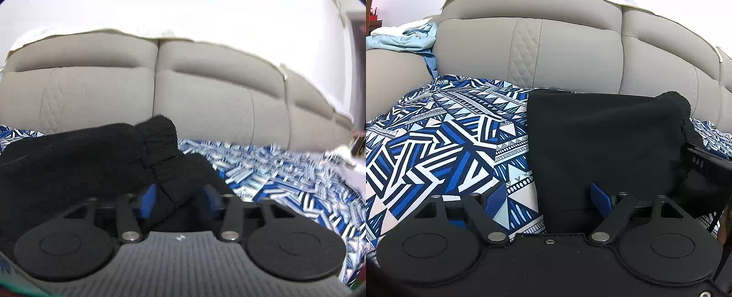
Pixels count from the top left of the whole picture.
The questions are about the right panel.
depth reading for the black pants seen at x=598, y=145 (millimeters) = 180
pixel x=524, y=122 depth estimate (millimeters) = 256
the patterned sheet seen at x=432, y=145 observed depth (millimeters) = 188
